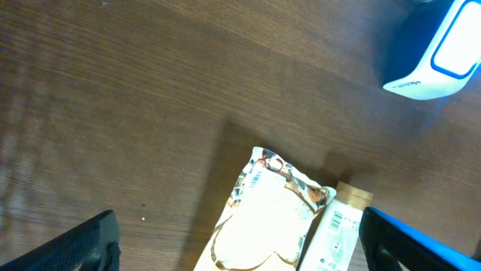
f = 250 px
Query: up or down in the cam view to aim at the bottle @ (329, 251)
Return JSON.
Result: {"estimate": "down"}
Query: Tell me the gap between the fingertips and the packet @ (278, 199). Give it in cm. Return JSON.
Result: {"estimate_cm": 22.2}
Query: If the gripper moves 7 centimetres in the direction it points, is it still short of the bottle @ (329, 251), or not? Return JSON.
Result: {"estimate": true}
